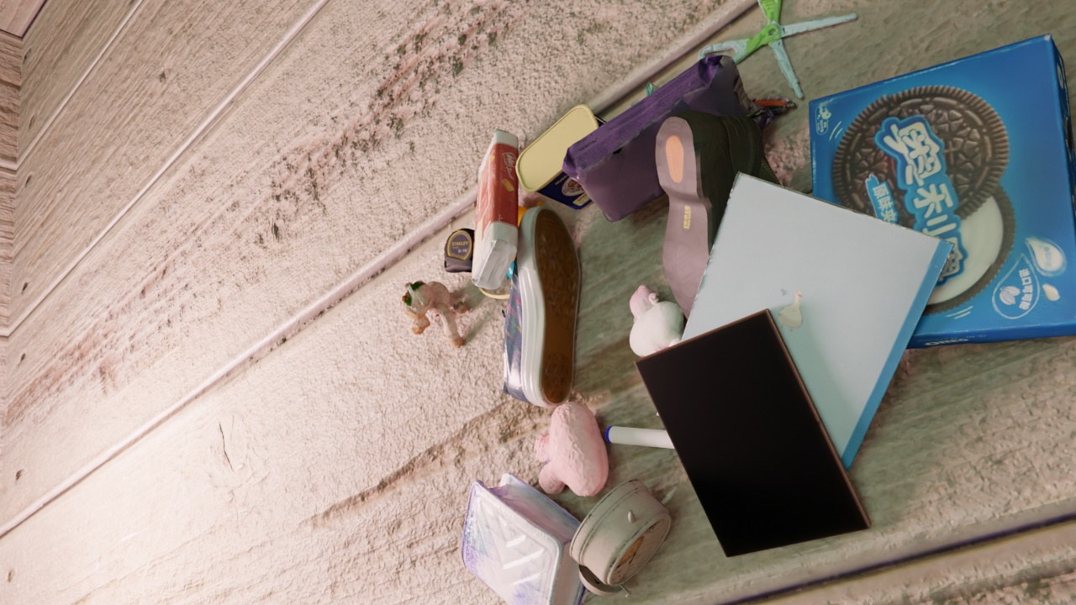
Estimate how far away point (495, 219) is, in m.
0.920
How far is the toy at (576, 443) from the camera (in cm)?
86.4
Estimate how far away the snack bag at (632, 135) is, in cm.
79.8
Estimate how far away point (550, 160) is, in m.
0.870
